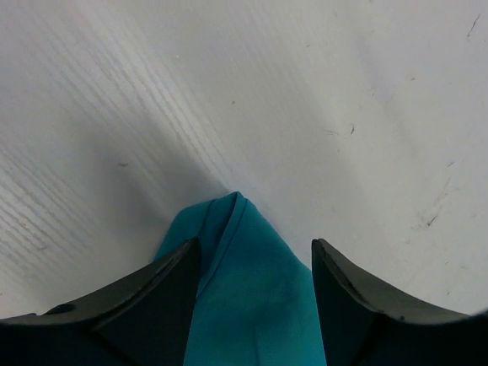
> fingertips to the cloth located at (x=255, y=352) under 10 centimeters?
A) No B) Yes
B
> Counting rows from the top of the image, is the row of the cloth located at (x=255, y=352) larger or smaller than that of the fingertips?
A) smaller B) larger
B
